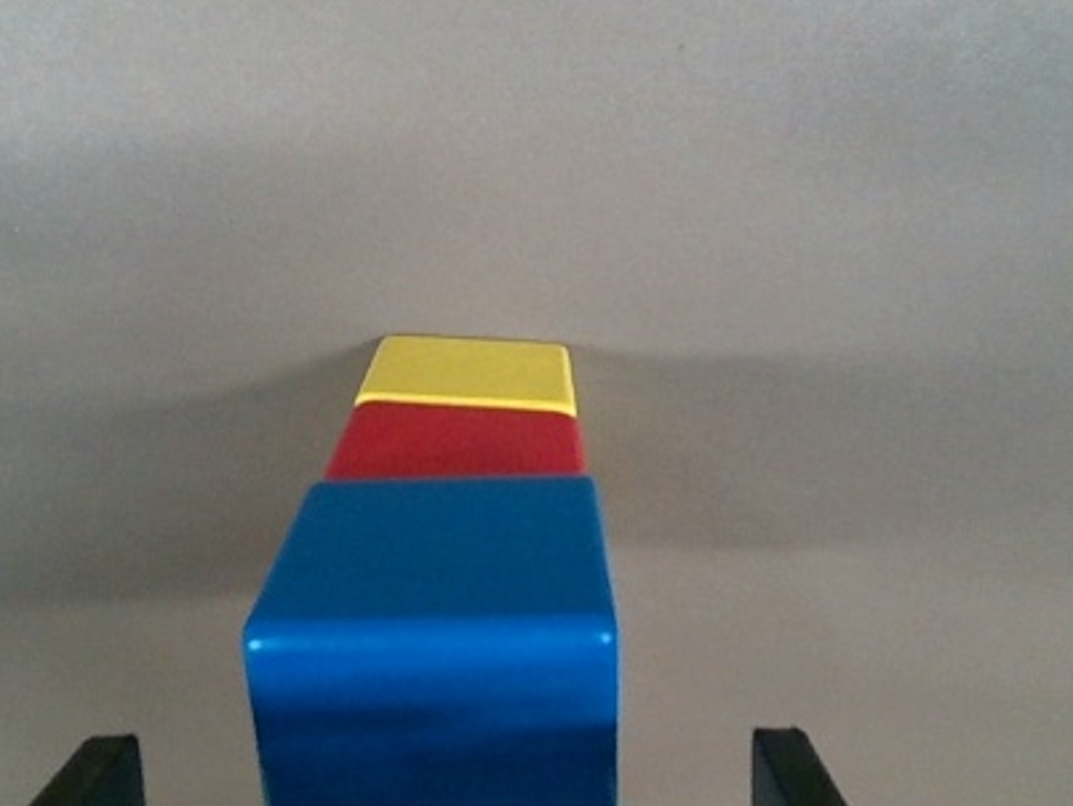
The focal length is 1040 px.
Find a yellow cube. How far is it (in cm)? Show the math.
Pixel: (463, 372)
Opposite edges: (368, 369), (573, 379)
Size in pixels = sqrt((573 - 368)^2 + (379 - 369)^2) = 205 px
True size: about 4.9 cm
Distance = focal length * true size / size in pixels = 1040 * 4.9 / 205 = 24.9 cm
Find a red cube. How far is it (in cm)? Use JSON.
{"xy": [452, 444], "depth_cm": 20.4}
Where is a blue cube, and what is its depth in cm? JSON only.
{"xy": [436, 727], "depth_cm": 13.6}
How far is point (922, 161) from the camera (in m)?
0.258
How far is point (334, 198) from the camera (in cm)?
26.1
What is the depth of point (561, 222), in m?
0.262
